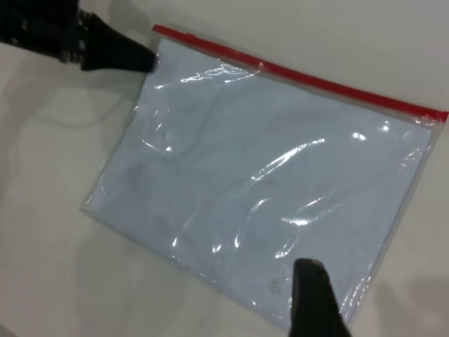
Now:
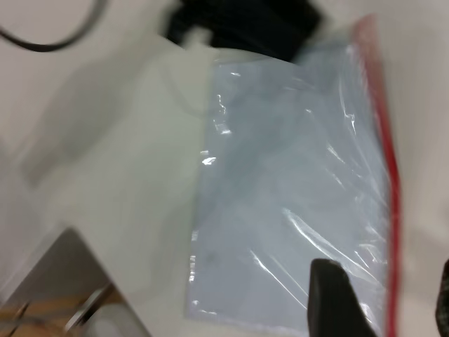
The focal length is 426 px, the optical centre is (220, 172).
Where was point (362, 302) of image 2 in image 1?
[320, 249]
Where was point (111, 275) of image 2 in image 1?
out of view
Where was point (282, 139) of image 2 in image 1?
[189, 126]
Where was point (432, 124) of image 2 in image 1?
[317, 59]
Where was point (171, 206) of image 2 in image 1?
[96, 239]
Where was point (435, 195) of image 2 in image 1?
[344, 117]
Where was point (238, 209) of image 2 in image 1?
[167, 211]
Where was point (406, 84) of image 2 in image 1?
[281, 36]
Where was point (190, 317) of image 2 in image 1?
out of view
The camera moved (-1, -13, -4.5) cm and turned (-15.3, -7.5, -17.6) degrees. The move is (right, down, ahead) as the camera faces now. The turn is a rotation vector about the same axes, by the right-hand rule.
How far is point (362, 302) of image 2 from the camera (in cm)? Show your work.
Match in image 1: (320, 249)
Lens distortion: small
Corrected for the turn = (320, 249) rotated by (15.3, 7.5, 17.6) degrees = (366, 172)
Shift in y = 172 - 302 = -130 px
Pixels from centre = 172 - 172 = 0 px
Depth = (focal length * move down - pixels from centre * move ahead) / shift = (426 * (-13) - 0 * (-4.5)) / (-130) = (-5538 - 0) / (-130) = -5538 / (-130) = 42.6 cm
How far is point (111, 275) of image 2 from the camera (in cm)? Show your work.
Match in image 1: out of view, so can't triangulate
Depth by eye: about 55.5 cm
